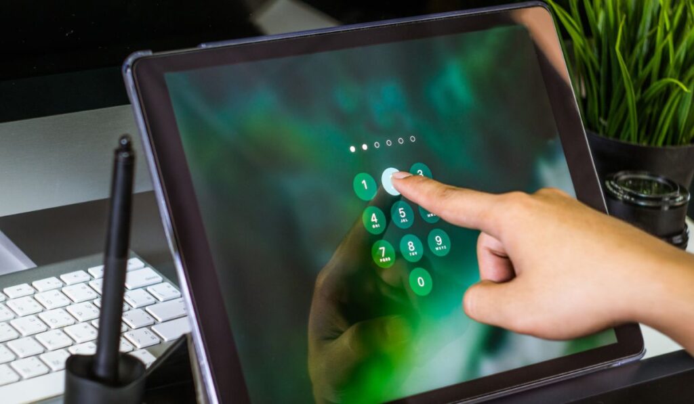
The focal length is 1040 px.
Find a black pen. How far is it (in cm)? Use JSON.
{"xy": [116, 264], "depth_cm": 56.1}
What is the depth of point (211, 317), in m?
0.620
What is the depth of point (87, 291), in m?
0.748
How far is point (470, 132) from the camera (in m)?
0.716
